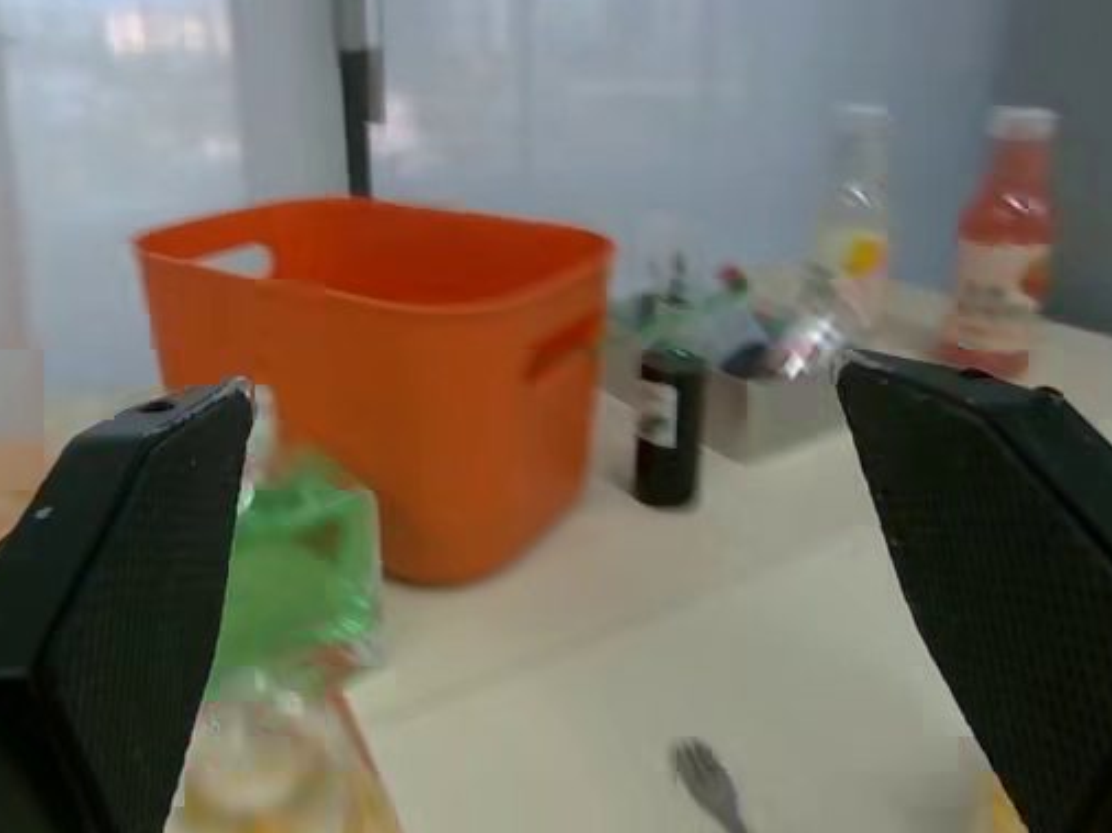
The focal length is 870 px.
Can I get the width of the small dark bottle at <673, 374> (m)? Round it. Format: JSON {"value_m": 0.03}
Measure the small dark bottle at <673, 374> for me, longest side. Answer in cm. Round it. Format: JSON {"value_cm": 9}
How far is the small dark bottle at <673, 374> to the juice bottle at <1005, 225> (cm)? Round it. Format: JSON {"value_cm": 34}
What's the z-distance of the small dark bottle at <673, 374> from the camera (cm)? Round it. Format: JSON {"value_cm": 45}
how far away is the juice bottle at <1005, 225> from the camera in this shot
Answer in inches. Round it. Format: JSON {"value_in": 24}
